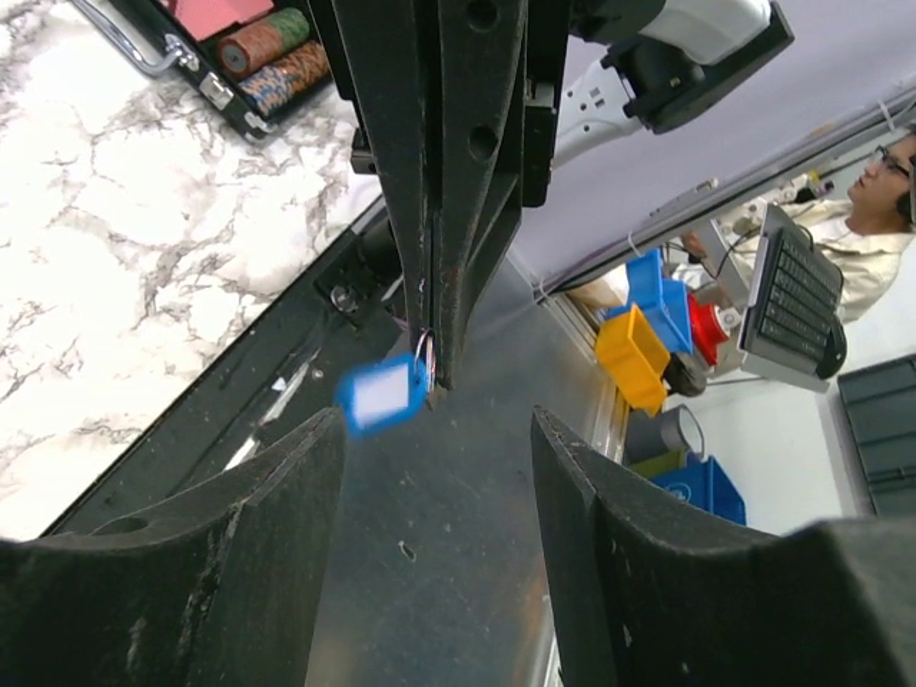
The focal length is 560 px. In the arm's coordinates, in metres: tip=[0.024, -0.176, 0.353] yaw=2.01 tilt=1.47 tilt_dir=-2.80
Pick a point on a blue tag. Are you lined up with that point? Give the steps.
Blue tag: at (382, 394)
Spot straight below the gripper: (61, 577)
Gap right in the picture ≈ 0.000 m
Gap up in the picture ≈ 0.017 m
Picture right, in the arm's axes = (cos(yaw), sin(yaw)) = (cos(2.01), sin(2.01)) = (-0.425, 0.905)
Picture up, in the arm's axes = (-sin(yaw), cos(yaw)) = (-0.905, -0.425)
Move = gap right * picture right + gap up * picture up = 0.000 * (-0.425, 0.905) + 0.017 * (-0.905, -0.425) = (-0.015, -0.007) m
New position = tip + move = (0.024, -0.176) + (-0.015, -0.007) = (0.009, -0.183) m
Length of the move = sqrt((-0.015)^2 + (-0.007)^2) = 0.017 m
Lined up (within 0.02 m)? 0.017 < 0.02, so yes
